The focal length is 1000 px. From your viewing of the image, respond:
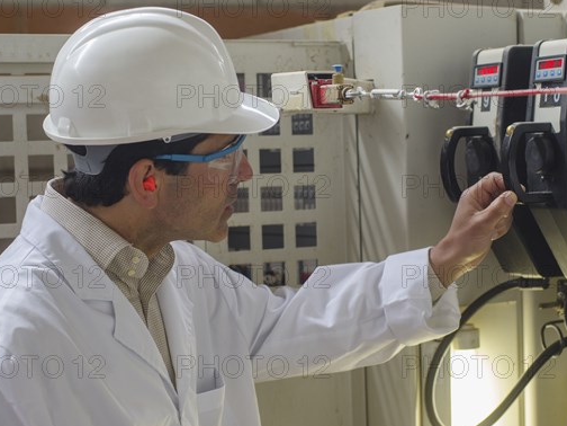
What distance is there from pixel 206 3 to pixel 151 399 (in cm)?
157

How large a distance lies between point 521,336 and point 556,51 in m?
0.56

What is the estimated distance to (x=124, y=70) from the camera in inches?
51.2

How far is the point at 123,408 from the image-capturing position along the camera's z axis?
49.9 inches

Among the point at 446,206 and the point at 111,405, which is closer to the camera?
the point at 111,405

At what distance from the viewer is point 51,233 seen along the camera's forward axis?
131cm

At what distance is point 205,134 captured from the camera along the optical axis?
137 centimetres

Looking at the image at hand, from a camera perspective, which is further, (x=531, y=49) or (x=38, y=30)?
(x=38, y=30)

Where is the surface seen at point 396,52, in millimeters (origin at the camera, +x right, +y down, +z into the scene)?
(189, -267, 1663)

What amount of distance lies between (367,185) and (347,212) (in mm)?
77

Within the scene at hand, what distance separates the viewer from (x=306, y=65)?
180 centimetres

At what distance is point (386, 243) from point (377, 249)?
0.03m

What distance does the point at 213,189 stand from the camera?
54.7 inches

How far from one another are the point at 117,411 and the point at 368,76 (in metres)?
0.78

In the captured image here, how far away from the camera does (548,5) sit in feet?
7.06

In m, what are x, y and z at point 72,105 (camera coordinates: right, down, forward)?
(-0.28, -0.14, 1.32)

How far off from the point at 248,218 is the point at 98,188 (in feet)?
1.48

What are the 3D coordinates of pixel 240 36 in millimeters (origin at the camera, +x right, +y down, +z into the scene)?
(-119, -482, 2730)

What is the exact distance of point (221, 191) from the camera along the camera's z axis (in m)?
1.40

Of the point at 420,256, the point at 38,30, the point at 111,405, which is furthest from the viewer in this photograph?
the point at 38,30

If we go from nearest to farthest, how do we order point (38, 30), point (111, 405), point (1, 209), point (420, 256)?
point (111, 405) → point (420, 256) → point (1, 209) → point (38, 30)

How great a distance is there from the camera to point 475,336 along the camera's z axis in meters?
1.74

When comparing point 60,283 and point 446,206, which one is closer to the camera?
point 60,283
